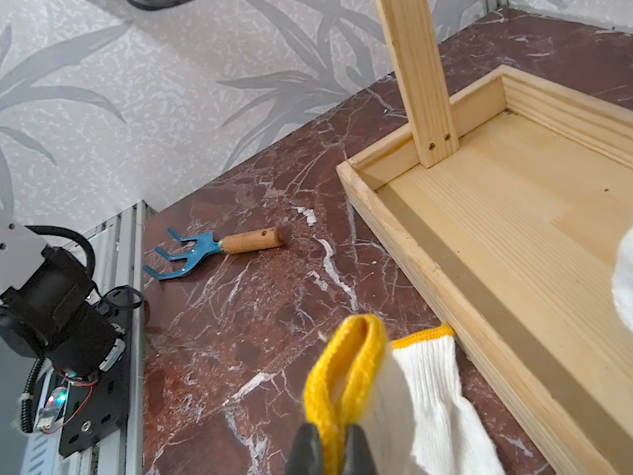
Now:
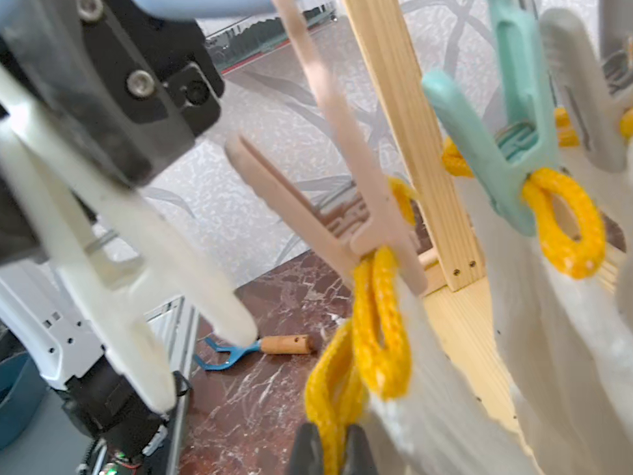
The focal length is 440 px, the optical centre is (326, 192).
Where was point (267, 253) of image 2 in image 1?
[213, 160]
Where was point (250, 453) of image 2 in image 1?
[227, 349]
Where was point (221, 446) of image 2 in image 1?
[191, 348]
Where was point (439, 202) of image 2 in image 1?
[418, 65]
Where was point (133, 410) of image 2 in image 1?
[83, 323]
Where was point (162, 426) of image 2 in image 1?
[118, 339]
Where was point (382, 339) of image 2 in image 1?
moved
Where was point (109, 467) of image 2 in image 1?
[59, 391]
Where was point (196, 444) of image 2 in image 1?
[161, 351]
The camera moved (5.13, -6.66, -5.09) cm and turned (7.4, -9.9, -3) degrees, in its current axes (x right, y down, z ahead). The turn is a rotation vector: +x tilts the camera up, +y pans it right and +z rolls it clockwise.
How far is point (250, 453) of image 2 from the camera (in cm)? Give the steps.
In image 1: (227, 349)
Lens distortion: small, but non-square pixels can throw off triangulation
Depth ≈ 49.0 cm
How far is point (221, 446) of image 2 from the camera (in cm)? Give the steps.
In image 1: (191, 348)
Lens distortion: small, but non-square pixels can throw off triangulation
Depth ≈ 51.8 cm
